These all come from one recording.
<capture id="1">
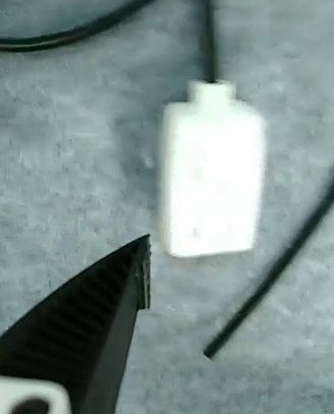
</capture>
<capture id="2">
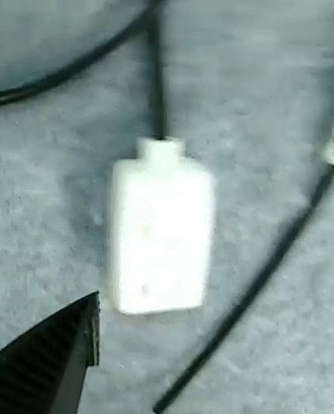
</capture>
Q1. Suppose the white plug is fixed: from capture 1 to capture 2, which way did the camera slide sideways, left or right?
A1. Right

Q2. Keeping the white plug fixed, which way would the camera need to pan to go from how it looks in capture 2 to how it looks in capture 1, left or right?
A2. Left

